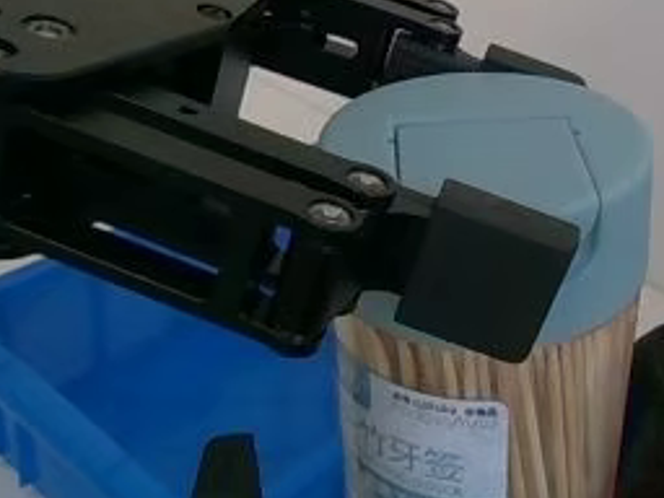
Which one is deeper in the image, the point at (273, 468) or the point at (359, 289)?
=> The point at (273, 468)
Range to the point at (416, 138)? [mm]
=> 144 mm
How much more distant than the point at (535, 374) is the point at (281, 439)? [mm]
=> 348 mm
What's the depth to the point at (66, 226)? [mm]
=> 142 mm
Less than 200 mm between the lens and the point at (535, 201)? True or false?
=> True
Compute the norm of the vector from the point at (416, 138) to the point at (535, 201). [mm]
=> 22 mm
